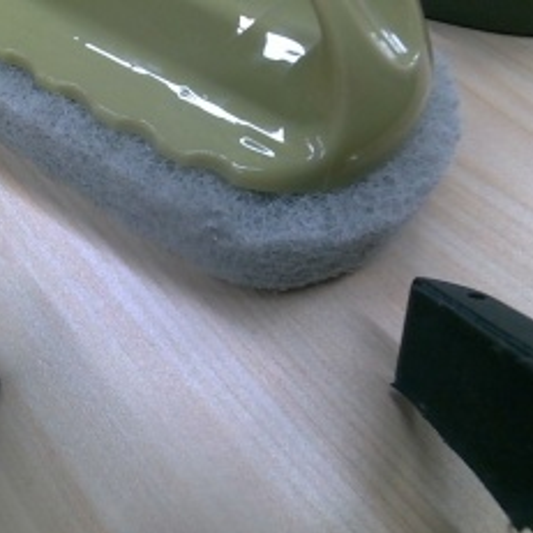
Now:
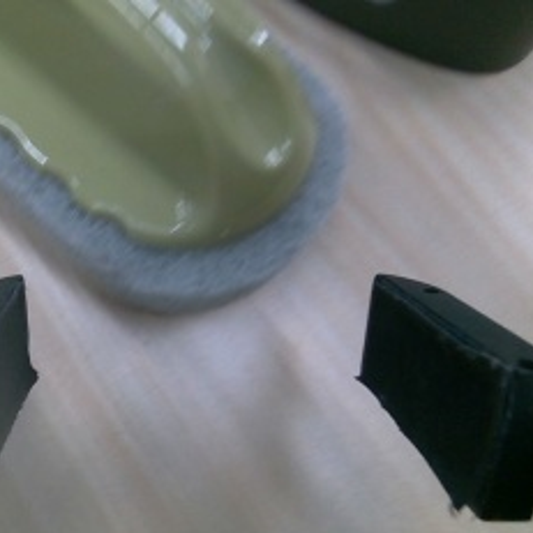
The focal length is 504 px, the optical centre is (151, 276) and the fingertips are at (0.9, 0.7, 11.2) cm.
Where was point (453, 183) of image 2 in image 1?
out of view
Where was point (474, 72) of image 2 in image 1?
out of view
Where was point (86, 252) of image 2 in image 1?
[182, 208]
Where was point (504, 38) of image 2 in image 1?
out of view
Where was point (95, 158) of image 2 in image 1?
[182, 102]
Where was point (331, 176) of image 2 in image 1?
[447, 112]
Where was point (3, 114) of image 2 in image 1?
[68, 80]
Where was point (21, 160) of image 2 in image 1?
[93, 120]
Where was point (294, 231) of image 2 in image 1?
[423, 167]
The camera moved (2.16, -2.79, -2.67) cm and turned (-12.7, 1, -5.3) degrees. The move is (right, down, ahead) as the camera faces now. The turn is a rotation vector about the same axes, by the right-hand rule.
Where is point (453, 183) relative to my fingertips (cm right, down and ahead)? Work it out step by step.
Match in image 1: out of view, so can't triangulate
Depth by eye ≈ 15.1 cm
Right of the camera = (x − centre x) × depth / focal length = (453 − 151) × 15.1 / 504 = 9.0 cm
Down from the camera = (y − centre y) × depth / focal length = (183 − 276) × 15.1 / 504 = -2.8 cm
From the fingertips = (right, down, depth) − fingertips = (9.0, -2.8, 15.1) − (0.9, 0.7, 11.2) = (8.1, -3.5, 3.9) cm
Between the fingers? no
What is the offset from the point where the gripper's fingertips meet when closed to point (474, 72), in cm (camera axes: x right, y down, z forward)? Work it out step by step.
Match in image 1: out of view, so can't triangulate
Depth by eye ≈ 15.6 cm
Right of the camera = (x − centre x) × depth / focal length = (474 − 151) × 15.6 / 504 = 10.0 cm
Down from the camera = (y − centre y) × depth / focal length = (72 − 276) × 15.6 / 504 = -6.3 cm
From the fingertips = (right, down, depth) − fingertips = (10.0, -6.3, 15.6) − (0.9, 0.7, 11.2) = (9.1, -7.0, 4.4) cm
Between the fingers? no
